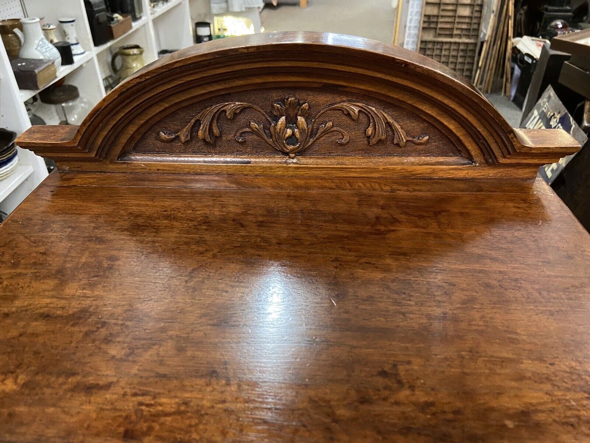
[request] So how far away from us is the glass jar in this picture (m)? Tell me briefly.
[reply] From where the picture was taken, the glass jar is about 2.98 m away.
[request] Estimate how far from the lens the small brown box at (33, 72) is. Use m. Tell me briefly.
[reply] The camera is separated from the small brown box at (33, 72) by 2.49 m.
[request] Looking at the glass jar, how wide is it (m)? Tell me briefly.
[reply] Side to side, the width of the glass jar is about 0.16 m.
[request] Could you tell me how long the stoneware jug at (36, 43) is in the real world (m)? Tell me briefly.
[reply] End to end, the stoneware jug at (36, 43) spans about 0.25 m.
